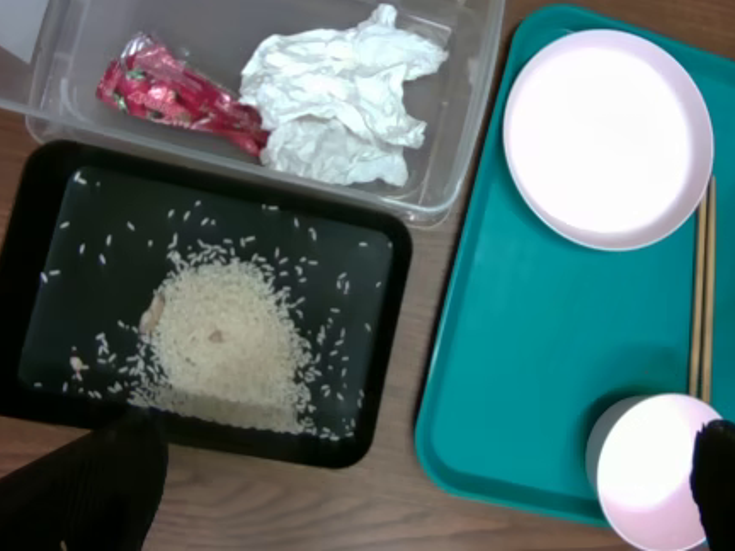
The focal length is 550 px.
**Question:** what sideways move puts the gripper in line with the black tray @ [50, 310]?
A) left by 28 centimeters
B) right by 28 centimeters
**Answer:** A

**Question:** From fingertips to the teal tray @ [564, 329], what's the distance?
A) 39 centimeters
B) 18 centimeters
C) 26 centimeters
**Answer:** A

**Question:** Report the distance the black tray @ [50, 310] lies ahead of the fingertips along the gripper's heading.
A) 27 centimeters
B) 40 centimeters
**Answer:** A

